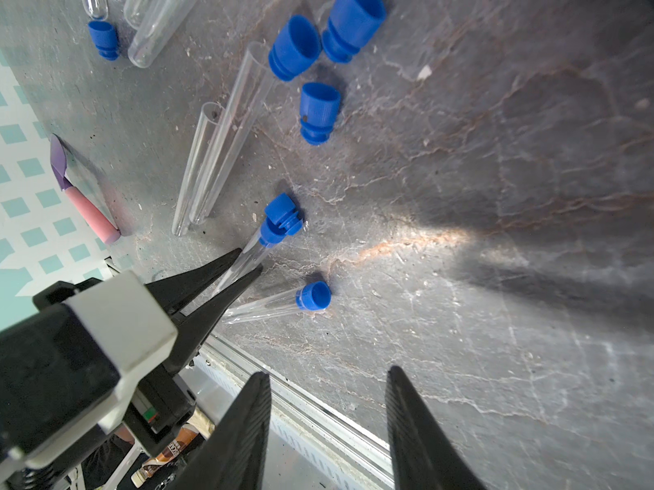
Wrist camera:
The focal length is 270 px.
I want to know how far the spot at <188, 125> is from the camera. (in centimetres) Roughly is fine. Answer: 19
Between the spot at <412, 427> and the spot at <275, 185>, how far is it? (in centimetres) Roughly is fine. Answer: 13
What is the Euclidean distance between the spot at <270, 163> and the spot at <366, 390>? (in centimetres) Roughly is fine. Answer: 15
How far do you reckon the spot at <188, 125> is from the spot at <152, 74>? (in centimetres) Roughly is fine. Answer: 4
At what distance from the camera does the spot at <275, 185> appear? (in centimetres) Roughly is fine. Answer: 16
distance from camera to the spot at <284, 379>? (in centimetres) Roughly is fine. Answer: 28
